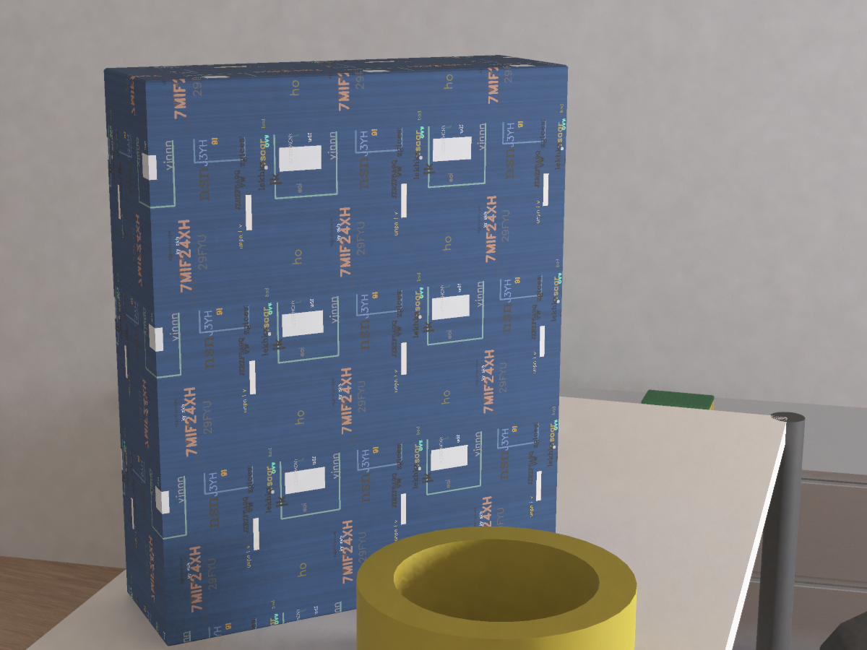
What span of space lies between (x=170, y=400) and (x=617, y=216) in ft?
8.664

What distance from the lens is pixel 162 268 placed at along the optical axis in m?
0.593

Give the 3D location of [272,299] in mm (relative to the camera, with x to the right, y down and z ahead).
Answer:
(-63, -10, 616)

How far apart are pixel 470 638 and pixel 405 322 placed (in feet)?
0.520

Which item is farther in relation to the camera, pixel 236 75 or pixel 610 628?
pixel 236 75

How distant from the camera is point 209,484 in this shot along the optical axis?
62.2 centimetres

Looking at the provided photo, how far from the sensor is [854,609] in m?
2.112

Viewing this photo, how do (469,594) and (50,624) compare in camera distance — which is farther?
(50,624)

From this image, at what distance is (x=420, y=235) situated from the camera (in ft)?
2.097

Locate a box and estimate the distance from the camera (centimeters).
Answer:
(329, 321), 62.9 centimeters

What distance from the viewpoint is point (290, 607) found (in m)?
0.651

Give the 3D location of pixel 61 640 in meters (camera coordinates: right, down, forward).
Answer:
(-0.151, 0.128, 0.636)

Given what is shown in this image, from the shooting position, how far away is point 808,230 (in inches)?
122.55

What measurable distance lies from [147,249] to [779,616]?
1.711 ft

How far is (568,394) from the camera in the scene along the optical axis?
242.6 cm

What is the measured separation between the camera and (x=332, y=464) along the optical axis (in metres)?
0.645

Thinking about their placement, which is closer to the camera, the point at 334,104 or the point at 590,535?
the point at 334,104

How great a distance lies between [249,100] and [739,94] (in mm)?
2601
